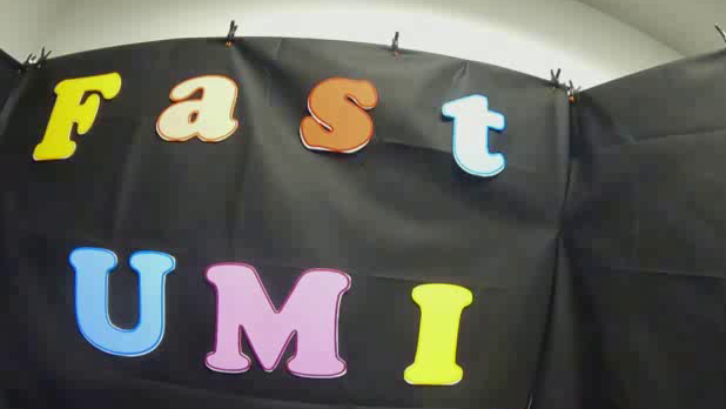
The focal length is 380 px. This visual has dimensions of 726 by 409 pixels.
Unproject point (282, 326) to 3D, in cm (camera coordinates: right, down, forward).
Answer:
(-19.9, 32.6, 86.7)

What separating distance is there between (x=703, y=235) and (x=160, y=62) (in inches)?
61.52

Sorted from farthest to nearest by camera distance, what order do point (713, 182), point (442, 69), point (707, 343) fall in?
point (442, 69) > point (713, 182) > point (707, 343)

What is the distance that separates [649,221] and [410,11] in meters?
1.521

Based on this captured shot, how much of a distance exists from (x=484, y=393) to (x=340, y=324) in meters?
0.457

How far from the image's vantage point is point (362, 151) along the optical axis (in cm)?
103.3

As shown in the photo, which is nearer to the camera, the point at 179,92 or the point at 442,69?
the point at 179,92

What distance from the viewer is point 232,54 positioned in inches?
42.19

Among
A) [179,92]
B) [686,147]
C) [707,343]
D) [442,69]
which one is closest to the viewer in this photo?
[707,343]

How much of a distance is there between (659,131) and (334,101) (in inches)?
35.57

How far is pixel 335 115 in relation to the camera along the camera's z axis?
104.9 centimetres

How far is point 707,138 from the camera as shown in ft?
2.085

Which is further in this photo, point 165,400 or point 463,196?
point 463,196

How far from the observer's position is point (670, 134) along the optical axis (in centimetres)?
75.6

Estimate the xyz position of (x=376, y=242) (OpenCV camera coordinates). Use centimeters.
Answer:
(3.3, 10.9, 96.4)

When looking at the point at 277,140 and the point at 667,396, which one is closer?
the point at 667,396

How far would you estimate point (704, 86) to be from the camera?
25.90 inches

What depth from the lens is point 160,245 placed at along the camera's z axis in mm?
877

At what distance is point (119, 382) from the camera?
0.745 metres

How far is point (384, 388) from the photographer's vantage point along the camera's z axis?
853 millimetres

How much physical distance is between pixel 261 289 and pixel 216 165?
388 mm

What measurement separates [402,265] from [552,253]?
18.63 inches

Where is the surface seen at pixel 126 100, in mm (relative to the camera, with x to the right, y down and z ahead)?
(-723, -394, 979)
